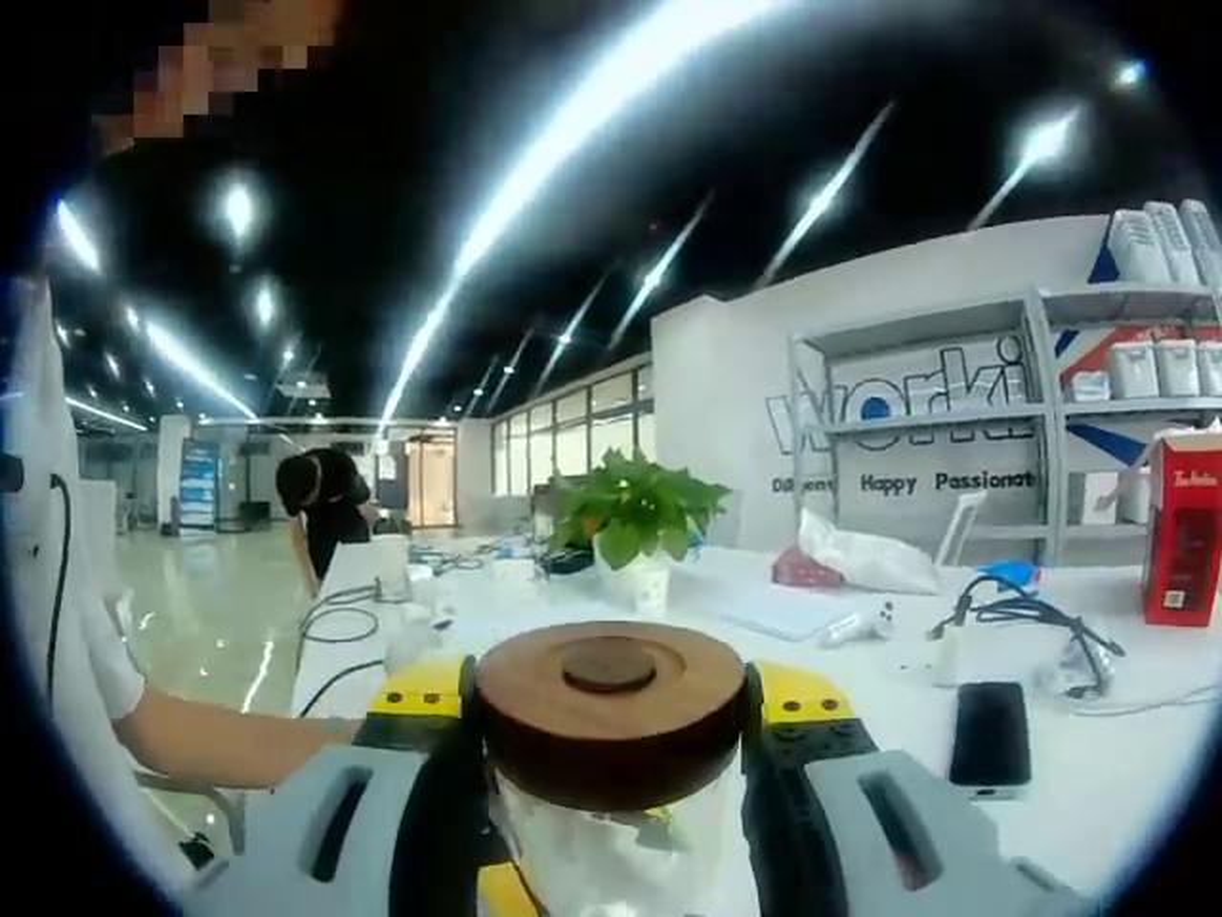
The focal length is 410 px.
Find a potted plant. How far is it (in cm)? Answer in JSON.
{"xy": [638, 511], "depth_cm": 78.1}
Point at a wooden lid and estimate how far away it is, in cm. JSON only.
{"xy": [608, 715], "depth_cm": 7.6}
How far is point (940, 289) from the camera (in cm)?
196.1
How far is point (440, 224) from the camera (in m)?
2.313
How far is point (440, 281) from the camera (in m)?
3.061
